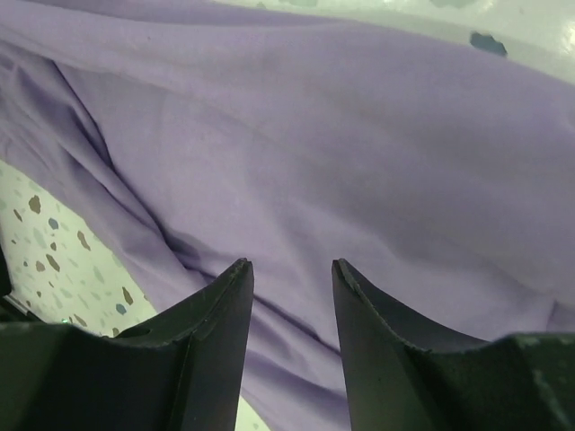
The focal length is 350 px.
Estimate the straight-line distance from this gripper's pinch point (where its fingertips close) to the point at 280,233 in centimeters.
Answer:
5.3

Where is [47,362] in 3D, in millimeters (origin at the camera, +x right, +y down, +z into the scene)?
(-23, 13, 32)

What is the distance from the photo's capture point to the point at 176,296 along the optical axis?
237mm

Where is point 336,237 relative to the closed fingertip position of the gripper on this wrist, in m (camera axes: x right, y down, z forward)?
(0.023, -0.009, 0.035)

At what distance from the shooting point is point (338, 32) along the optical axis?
0.132 metres

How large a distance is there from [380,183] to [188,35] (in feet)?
0.337

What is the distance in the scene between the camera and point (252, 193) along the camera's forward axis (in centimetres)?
19.9

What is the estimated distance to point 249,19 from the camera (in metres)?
0.158

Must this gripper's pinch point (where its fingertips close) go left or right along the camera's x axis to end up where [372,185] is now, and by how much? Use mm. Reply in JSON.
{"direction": "right", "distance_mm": 36}

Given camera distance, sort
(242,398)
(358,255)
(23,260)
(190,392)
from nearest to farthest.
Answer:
1. (190,392)
2. (358,255)
3. (242,398)
4. (23,260)

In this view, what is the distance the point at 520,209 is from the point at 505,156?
0.072ft

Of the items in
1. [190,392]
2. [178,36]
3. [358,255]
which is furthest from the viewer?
[358,255]

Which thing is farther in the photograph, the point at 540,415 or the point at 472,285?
the point at 472,285

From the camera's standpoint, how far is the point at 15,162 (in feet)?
0.926

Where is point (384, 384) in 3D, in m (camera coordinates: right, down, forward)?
(0.017, 0.030, 0.065)

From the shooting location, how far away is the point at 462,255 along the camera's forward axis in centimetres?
15.8

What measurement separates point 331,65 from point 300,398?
21.4 cm

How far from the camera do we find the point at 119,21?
0.153 m

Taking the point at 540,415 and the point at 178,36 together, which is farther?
the point at 178,36

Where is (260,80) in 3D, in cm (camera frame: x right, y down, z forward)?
(-1.5, -6.2, 15.5)

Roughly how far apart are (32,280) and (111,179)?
10.41 inches

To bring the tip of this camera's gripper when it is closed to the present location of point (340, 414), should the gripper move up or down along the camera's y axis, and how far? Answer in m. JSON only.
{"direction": "down", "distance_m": 0.109}

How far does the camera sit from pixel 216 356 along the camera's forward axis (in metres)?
0.081

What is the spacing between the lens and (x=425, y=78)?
125 mm

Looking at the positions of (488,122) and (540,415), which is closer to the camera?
(540,415)

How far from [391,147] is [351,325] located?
7.7 centimetres

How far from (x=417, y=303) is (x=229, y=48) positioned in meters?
0.148
